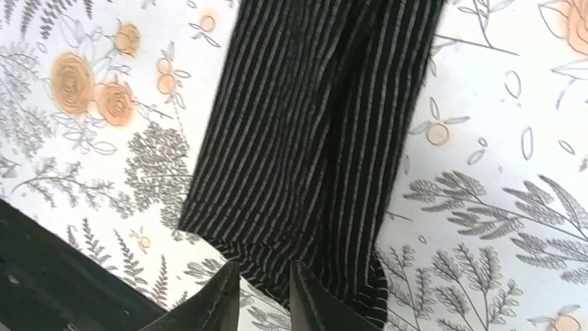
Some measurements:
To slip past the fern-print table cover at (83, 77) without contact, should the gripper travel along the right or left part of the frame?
right

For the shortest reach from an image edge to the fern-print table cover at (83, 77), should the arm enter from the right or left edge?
left

